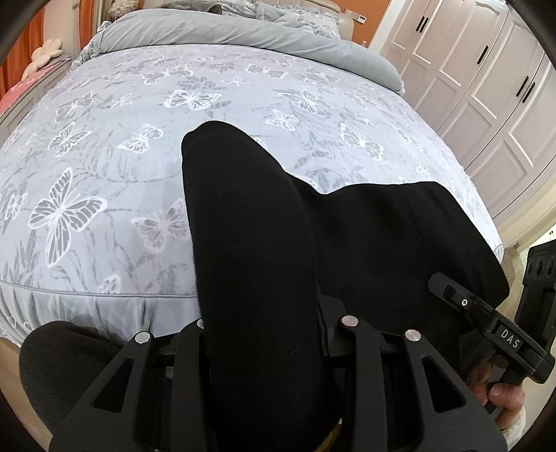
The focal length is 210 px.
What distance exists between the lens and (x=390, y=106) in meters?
0.685

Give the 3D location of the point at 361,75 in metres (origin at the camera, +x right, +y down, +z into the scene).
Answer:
(0.441, -0.785, 0.852)

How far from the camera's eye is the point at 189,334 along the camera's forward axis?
69 millimetres

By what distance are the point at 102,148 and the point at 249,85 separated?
1.208 feet

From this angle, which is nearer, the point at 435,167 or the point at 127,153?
the point at 127,153

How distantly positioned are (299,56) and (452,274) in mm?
1062

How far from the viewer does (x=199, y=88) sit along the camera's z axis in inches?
15.33

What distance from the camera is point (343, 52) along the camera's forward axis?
754 mm

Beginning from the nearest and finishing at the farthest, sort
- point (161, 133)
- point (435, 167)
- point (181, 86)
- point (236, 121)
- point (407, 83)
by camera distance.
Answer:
point (161, 133) → point (236, 121) → point (181, 86) → point (435, 167) → point (407, 83)

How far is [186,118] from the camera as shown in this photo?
0.320m

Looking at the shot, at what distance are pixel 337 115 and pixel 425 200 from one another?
376 mm

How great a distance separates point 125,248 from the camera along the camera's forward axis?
0.184 m

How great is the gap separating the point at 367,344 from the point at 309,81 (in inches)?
28.03

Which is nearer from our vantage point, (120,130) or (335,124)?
(120,130)

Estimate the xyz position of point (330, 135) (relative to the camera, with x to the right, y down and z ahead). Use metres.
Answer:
(0.108, -0.180, 0.392)

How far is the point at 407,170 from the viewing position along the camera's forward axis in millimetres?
416

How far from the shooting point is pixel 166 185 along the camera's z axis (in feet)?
0.789
